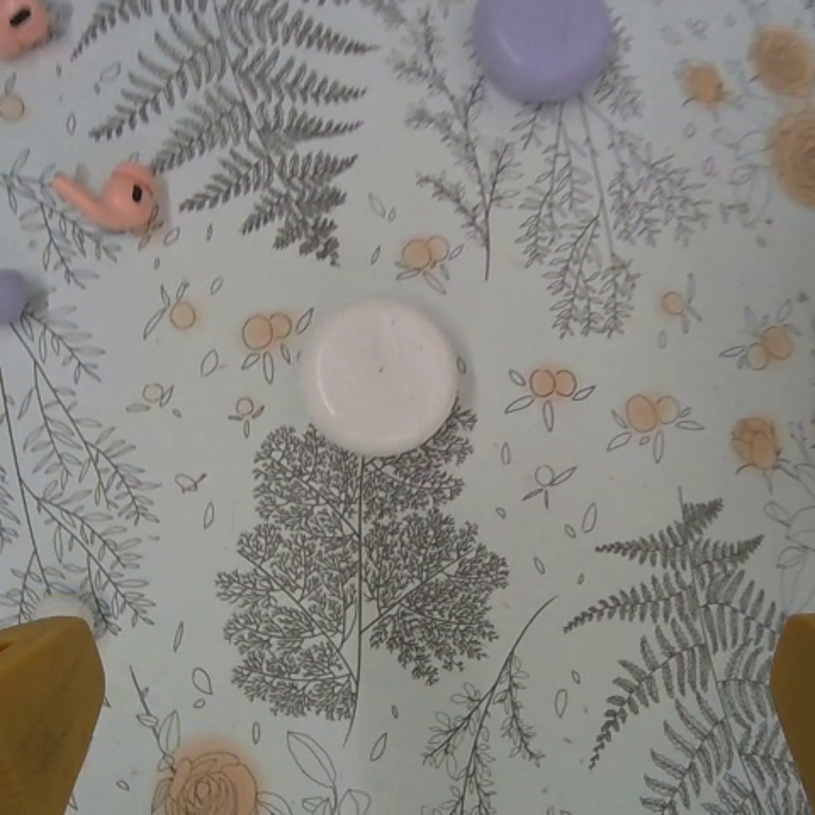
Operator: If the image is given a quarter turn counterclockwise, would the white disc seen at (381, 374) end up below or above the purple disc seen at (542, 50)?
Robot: Below.
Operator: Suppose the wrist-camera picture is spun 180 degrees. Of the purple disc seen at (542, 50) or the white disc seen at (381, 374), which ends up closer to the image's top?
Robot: The white disc.
